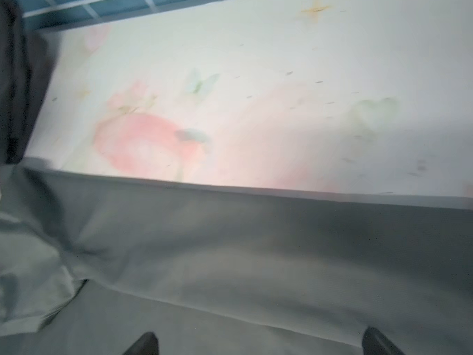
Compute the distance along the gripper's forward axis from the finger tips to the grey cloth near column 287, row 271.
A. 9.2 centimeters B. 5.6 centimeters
A.

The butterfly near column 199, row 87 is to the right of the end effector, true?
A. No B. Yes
A.

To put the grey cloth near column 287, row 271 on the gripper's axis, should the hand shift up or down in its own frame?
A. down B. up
A.

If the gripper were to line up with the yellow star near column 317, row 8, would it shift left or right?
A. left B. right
B.

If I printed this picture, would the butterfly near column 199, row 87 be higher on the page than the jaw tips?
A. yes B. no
A.

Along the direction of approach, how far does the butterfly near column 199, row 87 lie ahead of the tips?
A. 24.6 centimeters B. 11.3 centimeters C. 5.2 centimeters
A.

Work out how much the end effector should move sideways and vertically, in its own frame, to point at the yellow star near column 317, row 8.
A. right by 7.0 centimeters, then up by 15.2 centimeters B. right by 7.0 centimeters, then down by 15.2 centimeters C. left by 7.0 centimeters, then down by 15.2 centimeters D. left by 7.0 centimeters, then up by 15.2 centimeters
A.

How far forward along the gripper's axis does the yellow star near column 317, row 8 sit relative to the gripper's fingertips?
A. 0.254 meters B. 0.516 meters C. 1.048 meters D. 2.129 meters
A.

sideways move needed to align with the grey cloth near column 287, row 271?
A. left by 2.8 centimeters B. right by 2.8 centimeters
B.

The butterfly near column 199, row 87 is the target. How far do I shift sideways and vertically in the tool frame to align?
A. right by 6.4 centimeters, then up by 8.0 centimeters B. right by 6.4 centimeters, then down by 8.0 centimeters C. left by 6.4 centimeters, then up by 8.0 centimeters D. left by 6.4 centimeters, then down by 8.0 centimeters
C.

